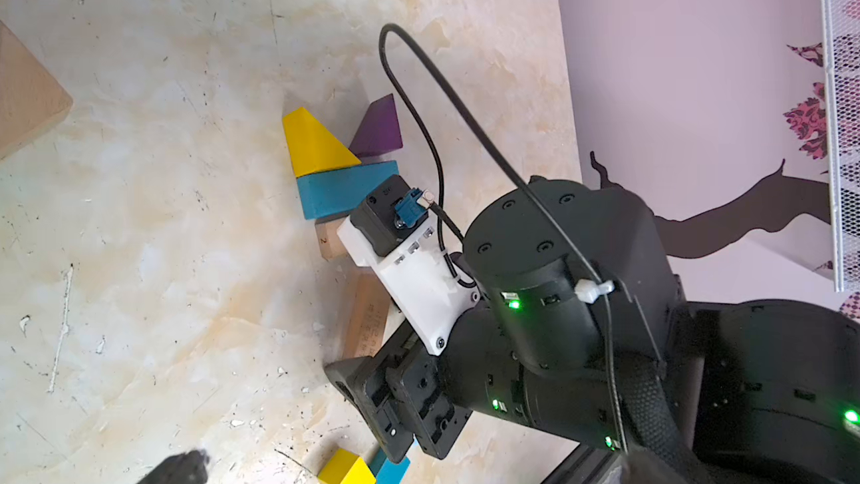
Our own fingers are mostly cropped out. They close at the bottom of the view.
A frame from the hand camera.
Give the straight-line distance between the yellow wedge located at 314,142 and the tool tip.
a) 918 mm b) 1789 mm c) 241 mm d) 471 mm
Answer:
c
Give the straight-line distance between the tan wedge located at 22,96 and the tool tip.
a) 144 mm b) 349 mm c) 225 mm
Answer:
c
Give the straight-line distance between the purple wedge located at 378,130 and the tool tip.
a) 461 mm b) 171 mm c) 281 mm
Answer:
c
